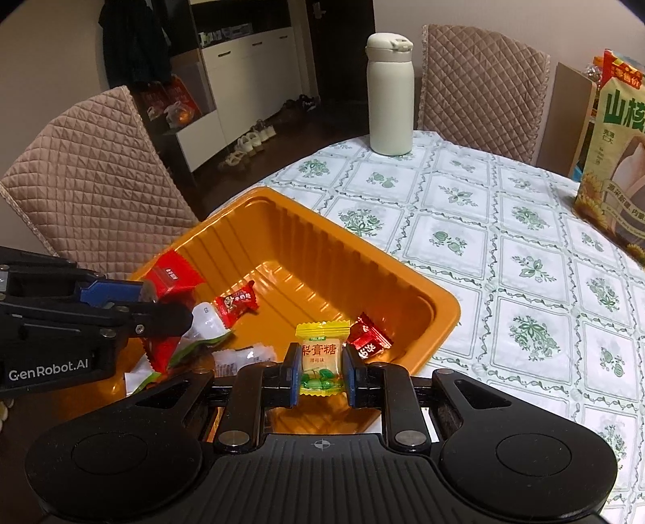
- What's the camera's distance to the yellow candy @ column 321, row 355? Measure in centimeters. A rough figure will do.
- 14 centimetres.
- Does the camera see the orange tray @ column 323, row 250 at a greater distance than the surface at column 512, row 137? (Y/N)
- N.
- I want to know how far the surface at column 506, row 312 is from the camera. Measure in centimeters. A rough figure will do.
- 23 centimetres.
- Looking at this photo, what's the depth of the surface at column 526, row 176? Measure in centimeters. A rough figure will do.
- 37 centimetres.
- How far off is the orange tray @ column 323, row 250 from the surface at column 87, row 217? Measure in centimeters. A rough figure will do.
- 70 centimetres.
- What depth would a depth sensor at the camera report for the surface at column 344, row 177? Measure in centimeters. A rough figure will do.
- 39 centimetres.
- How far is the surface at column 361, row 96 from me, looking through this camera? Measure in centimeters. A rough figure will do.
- 251 centimetres.
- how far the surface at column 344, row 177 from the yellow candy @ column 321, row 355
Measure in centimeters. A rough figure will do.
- 30 centimetres.
